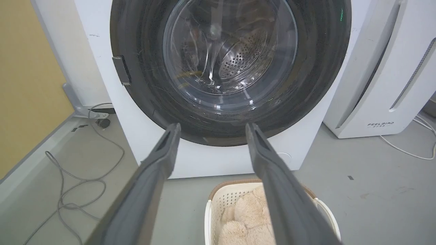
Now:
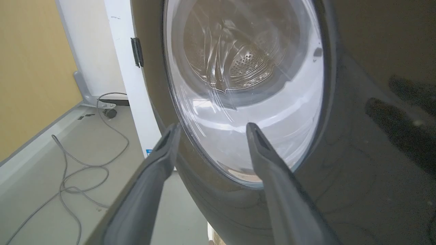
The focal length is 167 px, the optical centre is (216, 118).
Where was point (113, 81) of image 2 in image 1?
[103, 91]
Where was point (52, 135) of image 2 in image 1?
[46, 151]
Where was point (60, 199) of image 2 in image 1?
[59, 216]
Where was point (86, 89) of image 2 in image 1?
[77, 100]
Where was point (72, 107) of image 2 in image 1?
[65, 120]
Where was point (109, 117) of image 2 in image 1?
[103, 127]
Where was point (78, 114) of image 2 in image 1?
[72, 126]
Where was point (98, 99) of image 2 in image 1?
[90, 109]
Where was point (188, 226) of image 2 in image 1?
[188, 235]
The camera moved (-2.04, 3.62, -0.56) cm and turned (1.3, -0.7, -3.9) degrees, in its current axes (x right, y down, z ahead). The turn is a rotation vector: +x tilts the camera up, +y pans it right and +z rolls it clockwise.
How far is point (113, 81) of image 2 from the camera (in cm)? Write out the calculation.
In image 1: (103, 91)
Lens distortion: small
Without the rotation = (103, 91) rotated by (-1.3, 0.7, 3.9) degrees = (108, 88)
Parallax in y = 88 - 81 = 7 px, too small to triangulate
Depth by eye ≈ 98.2 cm
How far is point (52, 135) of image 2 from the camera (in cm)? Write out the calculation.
In image 1: (46, 151)
Lens distortion: too large to triangulate
Depth by eye ≈ 77.9 cm
